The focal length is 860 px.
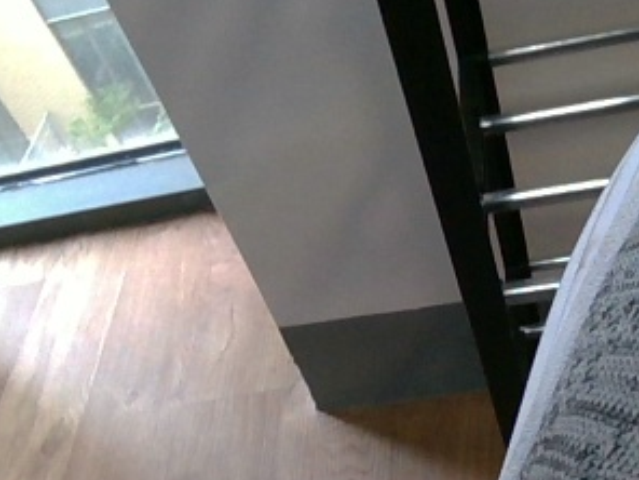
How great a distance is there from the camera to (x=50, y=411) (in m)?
0.892

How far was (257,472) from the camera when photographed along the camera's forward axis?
746 millimetres

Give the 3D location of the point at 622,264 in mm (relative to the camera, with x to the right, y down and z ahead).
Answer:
(35, 3, 97)

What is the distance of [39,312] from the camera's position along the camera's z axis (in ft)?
3.374

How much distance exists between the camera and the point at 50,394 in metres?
0.913

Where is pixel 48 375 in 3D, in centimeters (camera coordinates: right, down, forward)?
(-28.1, 14.4, 93.6)

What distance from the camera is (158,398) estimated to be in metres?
0.856

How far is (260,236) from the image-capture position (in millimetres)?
655

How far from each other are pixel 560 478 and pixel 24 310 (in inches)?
40.39

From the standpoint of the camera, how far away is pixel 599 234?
0.112 metres

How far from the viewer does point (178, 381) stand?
0.867 m

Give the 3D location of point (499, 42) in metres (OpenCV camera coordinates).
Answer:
(0.097, -0.105, 0.466)

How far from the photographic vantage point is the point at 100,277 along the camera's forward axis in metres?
1.045
